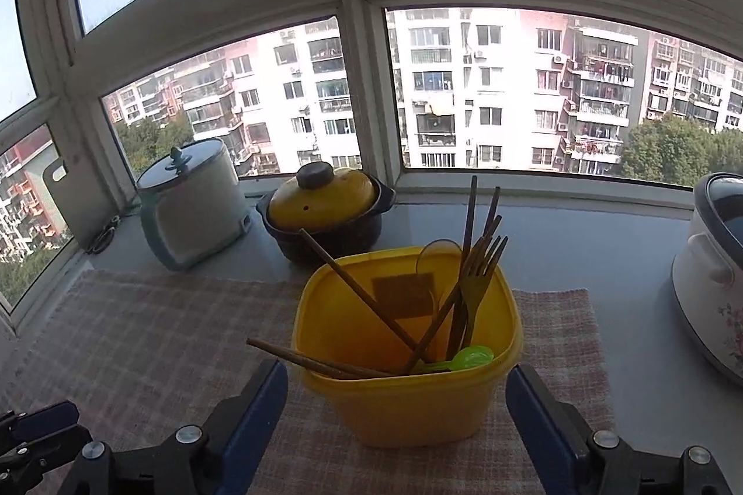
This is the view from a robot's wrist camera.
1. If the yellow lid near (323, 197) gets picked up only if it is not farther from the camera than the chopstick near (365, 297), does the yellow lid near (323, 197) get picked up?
no
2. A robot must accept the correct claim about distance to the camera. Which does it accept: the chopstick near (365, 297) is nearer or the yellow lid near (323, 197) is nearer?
the chopstick is nearer
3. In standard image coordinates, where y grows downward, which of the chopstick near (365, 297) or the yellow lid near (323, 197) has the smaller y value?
the yellow lid
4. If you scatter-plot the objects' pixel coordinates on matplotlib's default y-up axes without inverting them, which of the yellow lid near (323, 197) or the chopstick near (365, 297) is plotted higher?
the chopstick
